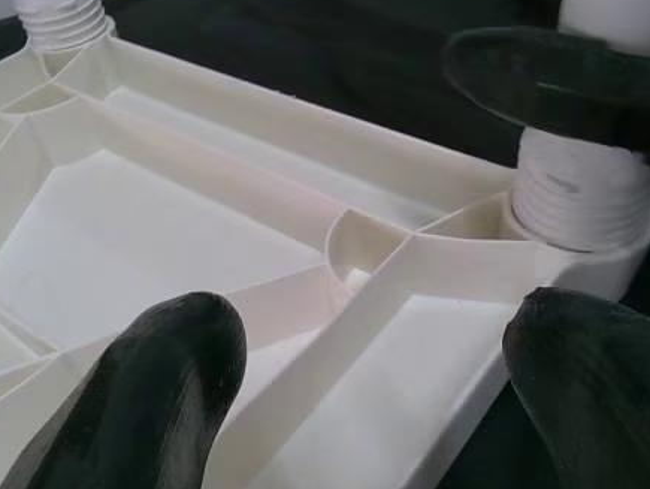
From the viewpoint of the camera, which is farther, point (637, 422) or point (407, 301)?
point (407, 301)

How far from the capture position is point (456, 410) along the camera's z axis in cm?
17.4

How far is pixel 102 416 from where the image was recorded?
63 mm

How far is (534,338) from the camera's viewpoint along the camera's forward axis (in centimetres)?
8.8

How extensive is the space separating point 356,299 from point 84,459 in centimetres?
14.4

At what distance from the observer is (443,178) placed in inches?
9.86

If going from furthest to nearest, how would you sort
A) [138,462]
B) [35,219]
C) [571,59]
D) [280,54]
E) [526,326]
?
[280,54] > [35,219] > [571,59] > [526,326] > [138,462]

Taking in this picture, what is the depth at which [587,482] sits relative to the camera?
74 mm

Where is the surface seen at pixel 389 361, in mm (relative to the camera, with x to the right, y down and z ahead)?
(21, 38, 196)

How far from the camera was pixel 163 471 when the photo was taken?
65 mm

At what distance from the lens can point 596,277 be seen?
199mm

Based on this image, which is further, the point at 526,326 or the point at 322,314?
the point at 322,314

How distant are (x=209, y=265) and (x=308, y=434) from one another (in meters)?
0.095

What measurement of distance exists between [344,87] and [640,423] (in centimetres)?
30.4

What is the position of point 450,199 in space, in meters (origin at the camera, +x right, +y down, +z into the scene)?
(0.052, -0.018, 0.252)

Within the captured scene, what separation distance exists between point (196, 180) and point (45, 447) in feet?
0.747

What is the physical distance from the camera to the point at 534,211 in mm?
201

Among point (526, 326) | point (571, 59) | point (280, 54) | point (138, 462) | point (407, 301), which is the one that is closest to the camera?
point (138, 462)

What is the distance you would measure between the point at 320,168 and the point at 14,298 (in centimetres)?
14.7

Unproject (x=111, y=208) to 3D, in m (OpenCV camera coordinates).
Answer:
(-0.100, -0.017, 0.287)

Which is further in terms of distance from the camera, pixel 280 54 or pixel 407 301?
pixel 280 54

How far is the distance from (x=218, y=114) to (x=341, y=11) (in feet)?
0.493

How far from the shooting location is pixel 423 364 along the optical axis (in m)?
0.192
